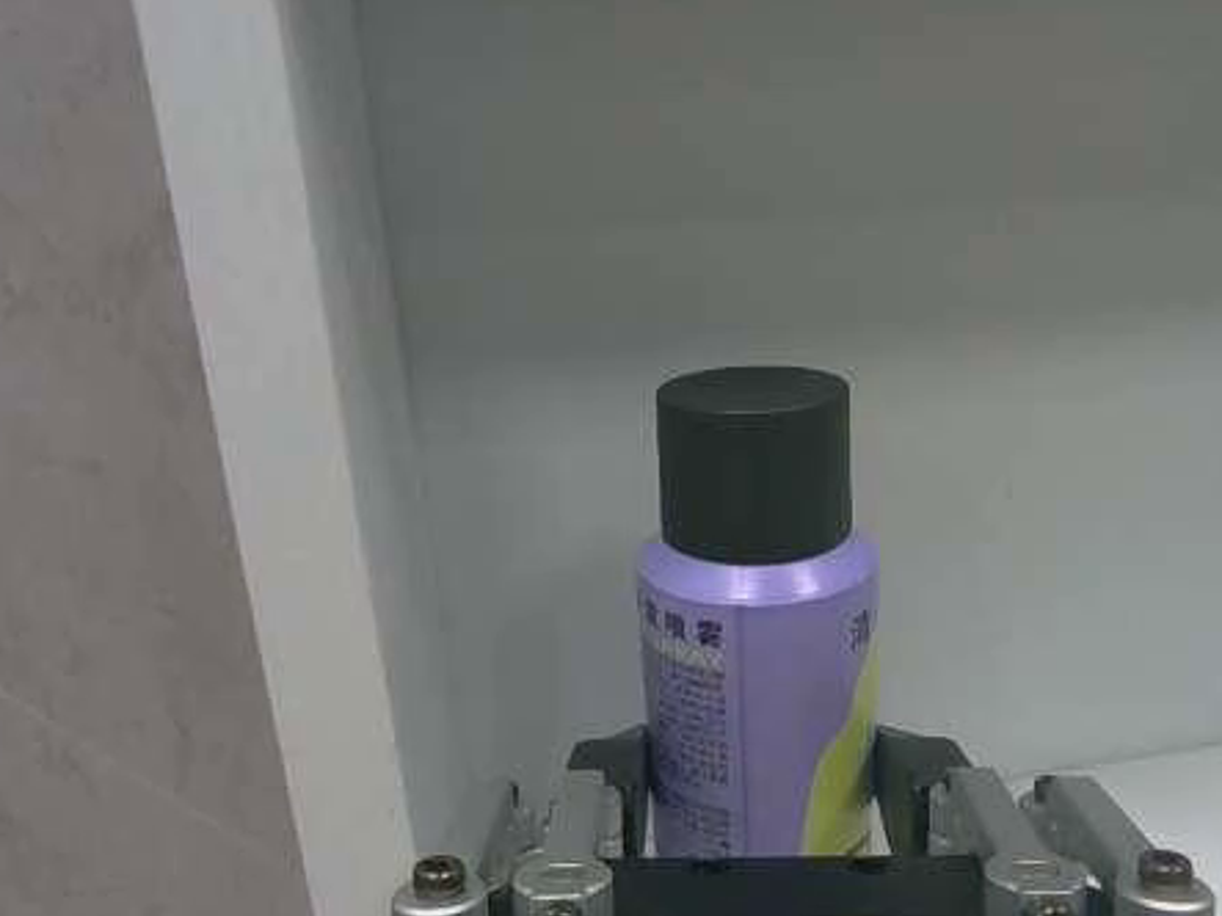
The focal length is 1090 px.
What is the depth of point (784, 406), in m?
0.172
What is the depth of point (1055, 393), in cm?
27.0
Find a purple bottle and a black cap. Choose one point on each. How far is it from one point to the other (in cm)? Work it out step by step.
Purple bottle: at (754, 569), depth ≈ 17.8 cm
Black cap: at (754, 437), depth ≈ 17.2 cm
Difference in the image plane ≈ 2.1 cm
Depth difference = 17.8 − 17.2 = 0.6 cm
Straight-line distance = √(difference in the image plane² + depth difference²) = √(2.1² + 0.6²) = 2.2 cm
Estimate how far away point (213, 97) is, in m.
0.138
